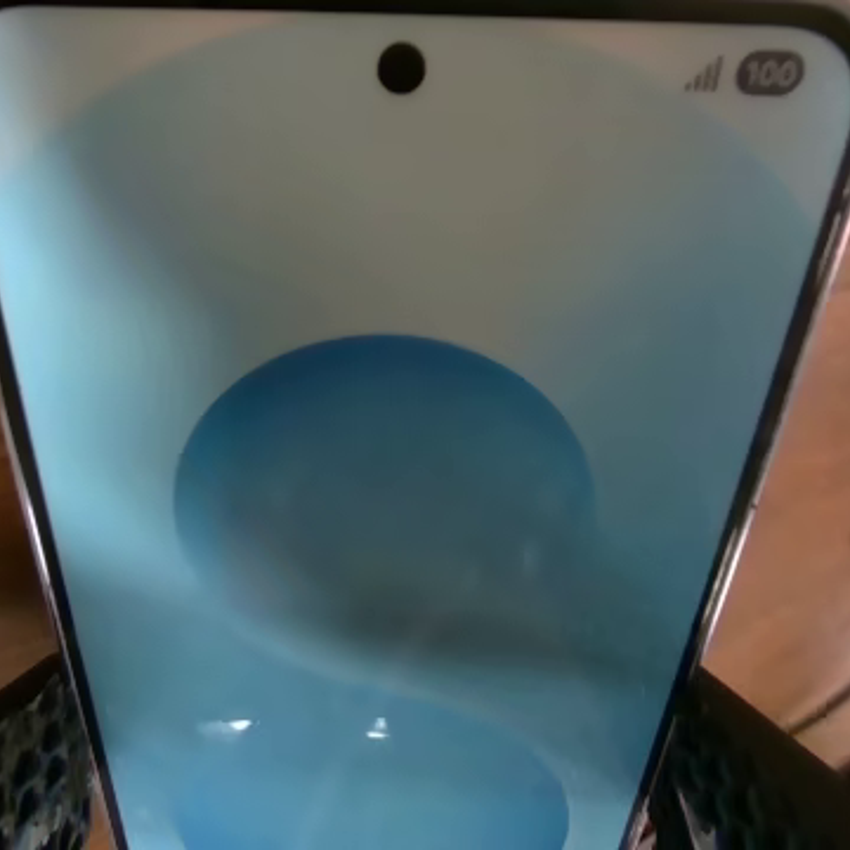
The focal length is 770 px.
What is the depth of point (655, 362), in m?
0.069
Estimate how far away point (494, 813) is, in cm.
10.0
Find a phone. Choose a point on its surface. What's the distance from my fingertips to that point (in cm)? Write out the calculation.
Where the fingertips would meet: at (367, 699), depth ≈ 9.5 cm
Phone: at (402, 249), depth ≈ 6.5 cm
Ahead = object depth - fingertip depth = 6.5 - 9.5 = -3.0 cm
Right of the fingertips ≈ 0.3 cm
Down from the fingertips ≈ -4.9 cm
Total distance = √(ahead² + right² + down²) = √((-3.0)² + 0.3² + (-4.9)²) = 5.8 cm
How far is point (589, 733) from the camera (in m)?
0.091
